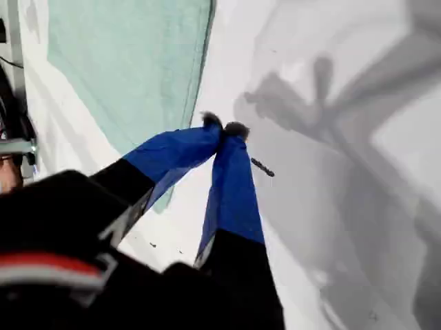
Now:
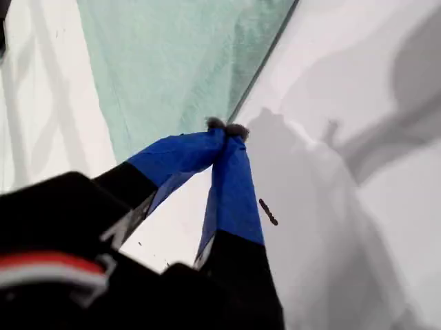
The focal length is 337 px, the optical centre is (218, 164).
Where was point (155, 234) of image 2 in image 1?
[177, 233]
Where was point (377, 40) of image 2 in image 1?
out of view
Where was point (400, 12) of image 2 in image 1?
out of view
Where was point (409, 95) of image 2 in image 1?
out of view
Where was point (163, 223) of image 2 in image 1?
[178, 218]
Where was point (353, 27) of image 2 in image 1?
out of view
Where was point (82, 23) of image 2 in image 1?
[70, 83]
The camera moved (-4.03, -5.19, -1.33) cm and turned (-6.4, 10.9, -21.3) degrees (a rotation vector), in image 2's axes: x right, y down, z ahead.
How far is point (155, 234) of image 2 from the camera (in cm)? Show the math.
Same point in image 1: (177, 233)
Lens distortion: small
Corrected for the turn = (177, 233) rotated by (6.4, -10.9, 21.3) degrees = (96, 165)
Disparity in y = 165 − 234 = -69 px
Pixels from centre = 165 − 164 = 1 px
Depth = (focal length × move down − pixels from centre × move ahead) ÷ disparity = (337 × (-5.19) − 1 × (-1.33)) ÷ (-69) = (-1749.03 − (-1.33)) ÷ (-69) = -1747.7 ÷ (-69) = 25.3 cm
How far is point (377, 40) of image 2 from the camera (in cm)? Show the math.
Same point in image 1: out of view, so can't triangulate
Depth by eye ≈ 13.3 cm
